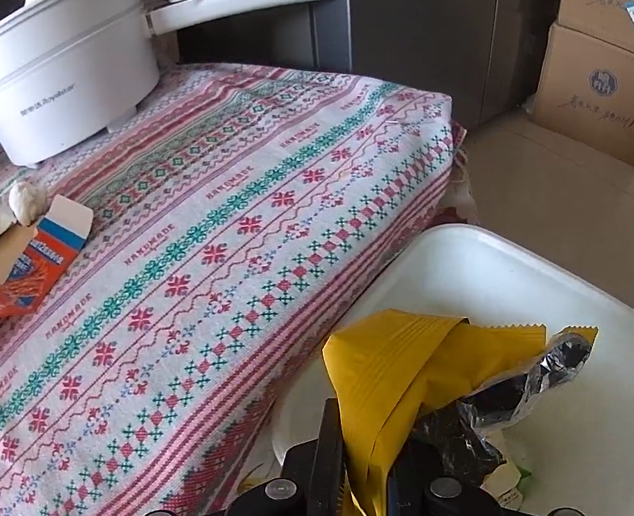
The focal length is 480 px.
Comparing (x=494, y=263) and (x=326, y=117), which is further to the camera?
(x=326, y=117)

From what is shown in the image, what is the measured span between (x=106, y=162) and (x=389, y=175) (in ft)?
0.888

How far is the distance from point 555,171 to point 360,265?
0.800 m

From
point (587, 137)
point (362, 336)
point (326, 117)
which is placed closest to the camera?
point (362, 336)

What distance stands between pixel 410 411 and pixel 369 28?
0.510 m

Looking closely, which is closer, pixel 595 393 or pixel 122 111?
pixel 595 393

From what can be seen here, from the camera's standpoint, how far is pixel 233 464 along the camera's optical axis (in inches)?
6.89

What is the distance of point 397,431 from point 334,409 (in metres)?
0.019

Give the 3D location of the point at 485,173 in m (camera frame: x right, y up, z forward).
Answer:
(0.352, 0.188, 0.789)

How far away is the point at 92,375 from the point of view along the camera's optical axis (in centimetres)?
18.8

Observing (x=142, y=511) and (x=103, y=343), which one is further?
(x=103, y=343)

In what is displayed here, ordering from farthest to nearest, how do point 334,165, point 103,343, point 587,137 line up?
point 587,137 > point 334,165 > point 103,343

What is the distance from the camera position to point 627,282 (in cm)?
56.6

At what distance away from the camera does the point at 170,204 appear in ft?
0.906

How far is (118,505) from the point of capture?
0.453ft

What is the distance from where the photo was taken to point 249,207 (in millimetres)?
258

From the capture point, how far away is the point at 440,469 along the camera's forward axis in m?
0.071

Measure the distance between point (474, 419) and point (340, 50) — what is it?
500 millimetres

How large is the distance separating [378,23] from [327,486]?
54.5 centimetres

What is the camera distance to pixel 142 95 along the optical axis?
403 millimetres

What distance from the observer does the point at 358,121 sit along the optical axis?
1.033ft

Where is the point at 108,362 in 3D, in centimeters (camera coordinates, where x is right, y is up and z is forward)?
(-11.5, -5.2, 19.2)

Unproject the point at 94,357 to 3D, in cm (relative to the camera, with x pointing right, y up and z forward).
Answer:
(-12.6, -5.1, 19.6)
